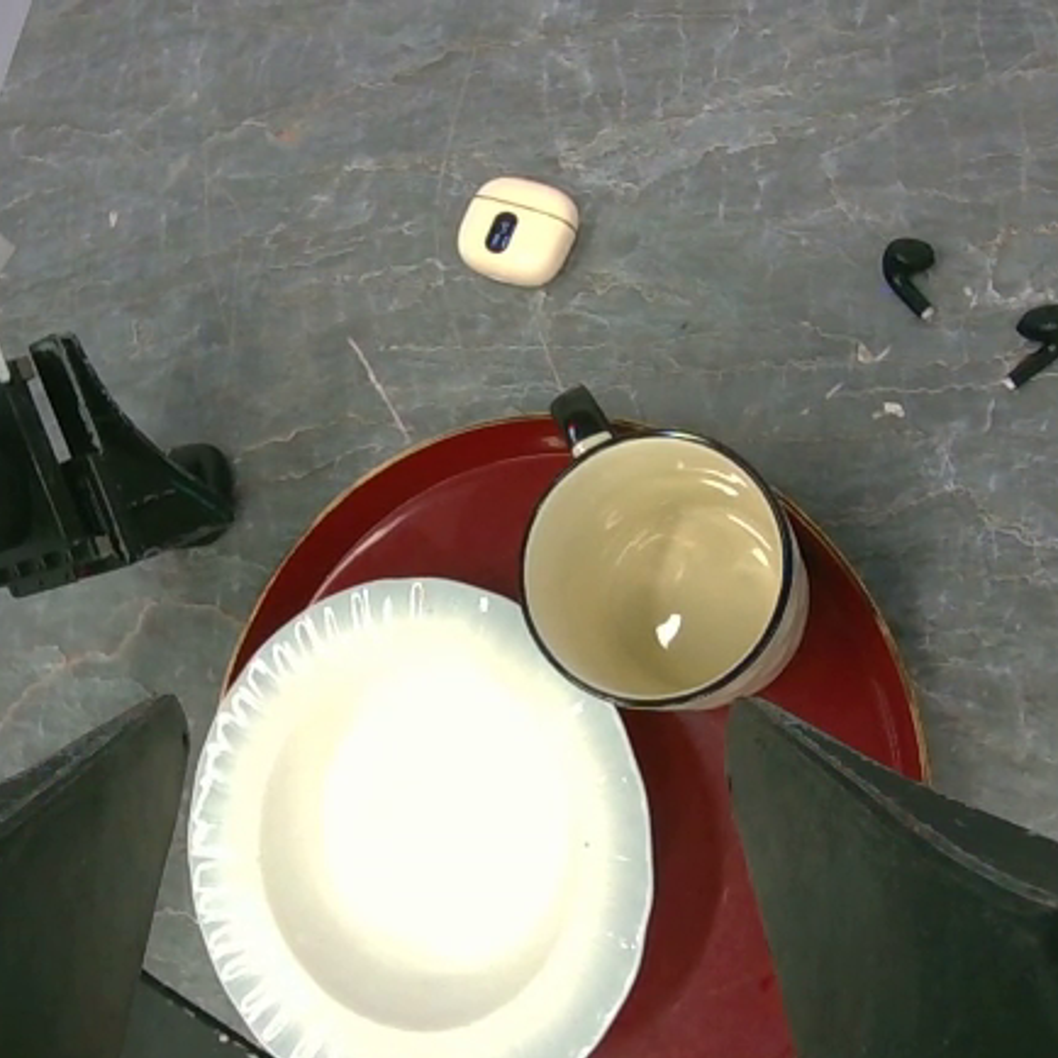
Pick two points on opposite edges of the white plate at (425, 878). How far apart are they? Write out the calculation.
Real size ~ 20.4 cm
Edge pixels: (247, 671), (594, 1044)
Apparent size = sqrt((594 - 247)**2 + (1044 - 671)**2) = 509 px
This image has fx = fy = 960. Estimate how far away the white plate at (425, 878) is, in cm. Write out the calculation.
Distance = focal length * real size / apparent size = 960 * 20.4 / 509 = 38.5 cm
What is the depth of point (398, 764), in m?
0.411
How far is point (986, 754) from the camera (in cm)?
33.1
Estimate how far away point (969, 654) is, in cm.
33.9
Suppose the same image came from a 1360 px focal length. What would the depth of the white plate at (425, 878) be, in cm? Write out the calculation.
Distance = focal length * real size / apparent size = 1360 * 20.4 / 509 = 54.5 cm
